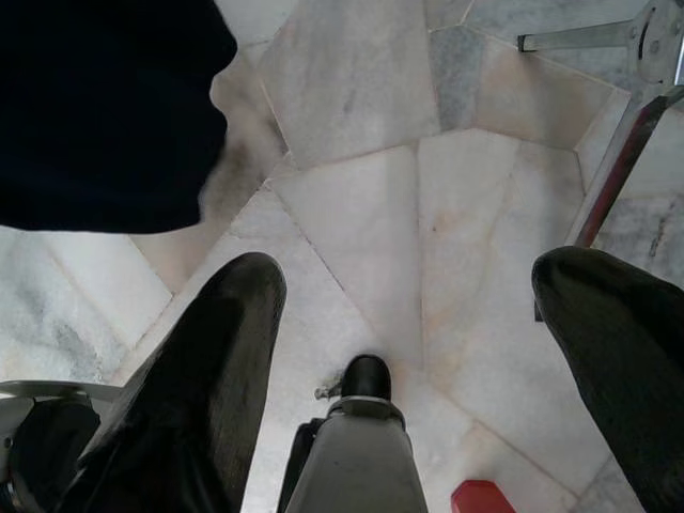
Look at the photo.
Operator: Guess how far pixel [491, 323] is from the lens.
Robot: 636 mm.
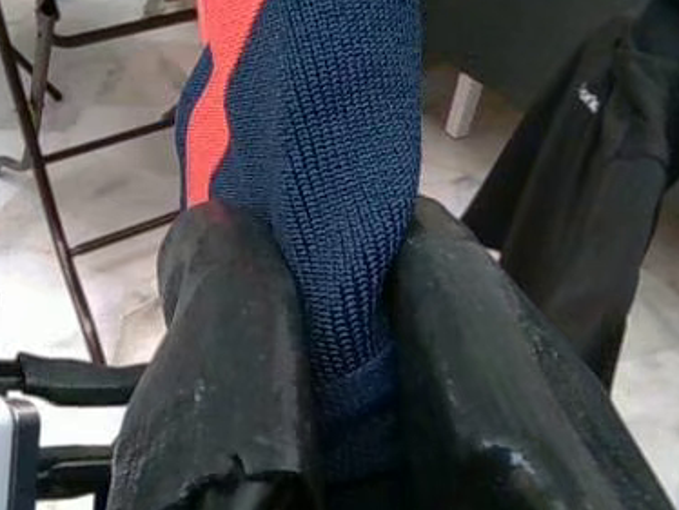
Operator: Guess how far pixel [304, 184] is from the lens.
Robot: 75 mm.
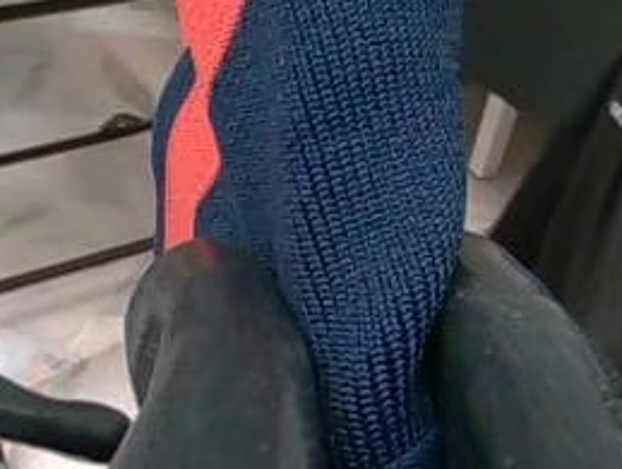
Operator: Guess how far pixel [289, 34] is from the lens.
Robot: 80 mm.
